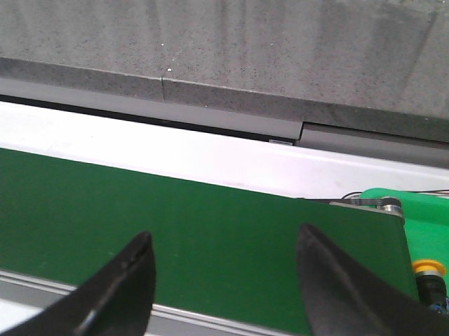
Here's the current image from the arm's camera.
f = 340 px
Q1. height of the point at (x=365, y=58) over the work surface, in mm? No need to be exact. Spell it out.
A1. Ninety-one millimetres.

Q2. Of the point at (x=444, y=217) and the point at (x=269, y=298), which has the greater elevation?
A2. The point at (x=269, y=298).

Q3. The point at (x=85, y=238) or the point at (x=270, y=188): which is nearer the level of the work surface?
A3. The point at (x=270, y=188).

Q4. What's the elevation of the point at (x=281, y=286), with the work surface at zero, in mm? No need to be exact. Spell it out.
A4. Seventy millimetres.

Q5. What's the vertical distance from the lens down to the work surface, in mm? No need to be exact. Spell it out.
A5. Three hundred sixty-nine millimetres.

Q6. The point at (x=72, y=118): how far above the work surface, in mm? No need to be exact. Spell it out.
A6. Zero millimetres.

